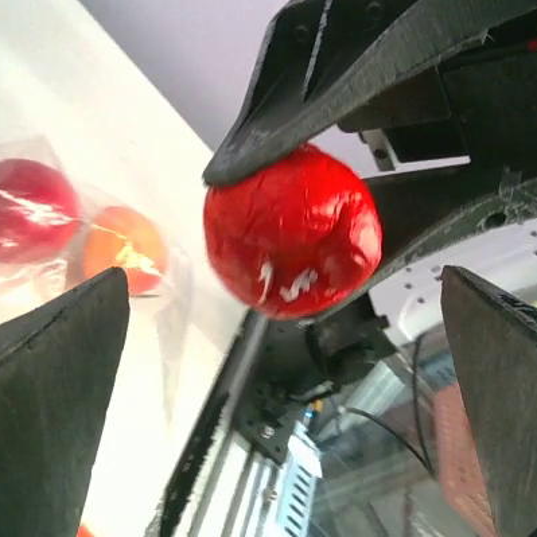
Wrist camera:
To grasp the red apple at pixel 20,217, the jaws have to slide left.
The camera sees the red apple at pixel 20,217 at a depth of 36.0 cm.
